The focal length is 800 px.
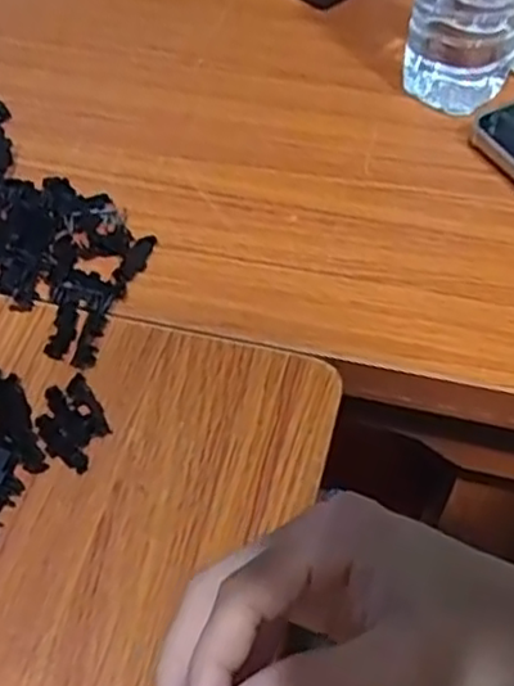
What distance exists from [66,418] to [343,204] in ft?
0.686

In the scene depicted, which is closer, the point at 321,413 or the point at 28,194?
the point at 321,413

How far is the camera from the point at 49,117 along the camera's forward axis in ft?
1.725

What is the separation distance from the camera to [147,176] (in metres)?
0.497

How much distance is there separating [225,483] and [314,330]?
10.2 cm

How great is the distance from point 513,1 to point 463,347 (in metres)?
0.226

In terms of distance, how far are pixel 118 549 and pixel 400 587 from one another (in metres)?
0.161

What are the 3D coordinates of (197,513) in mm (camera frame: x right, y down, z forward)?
(-27, 77, 355)

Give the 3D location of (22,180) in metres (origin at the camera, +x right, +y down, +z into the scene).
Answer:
(-0.139, -0.095, 0.483)

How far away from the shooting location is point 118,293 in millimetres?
431

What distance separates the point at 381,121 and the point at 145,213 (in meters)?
0.166

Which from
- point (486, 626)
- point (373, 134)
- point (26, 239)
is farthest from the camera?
point (373, 134)

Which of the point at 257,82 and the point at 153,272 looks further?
the point at 257,82

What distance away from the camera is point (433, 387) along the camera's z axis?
0.410 m

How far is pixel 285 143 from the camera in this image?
20.20 inches

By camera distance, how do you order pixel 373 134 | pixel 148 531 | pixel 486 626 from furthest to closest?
pixel 373 134 > pixel 148 531 > pixel 486 626

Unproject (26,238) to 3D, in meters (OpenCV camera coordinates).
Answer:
(-0.127, -0.057, 0.445)

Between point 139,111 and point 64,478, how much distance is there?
0.911 ft

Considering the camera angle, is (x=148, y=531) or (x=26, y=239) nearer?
(x=148, y=531)

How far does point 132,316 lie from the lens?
0.426 m

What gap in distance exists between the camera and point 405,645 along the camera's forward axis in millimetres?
215

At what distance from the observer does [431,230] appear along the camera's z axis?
1.539ft

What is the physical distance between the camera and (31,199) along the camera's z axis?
18.09 inches
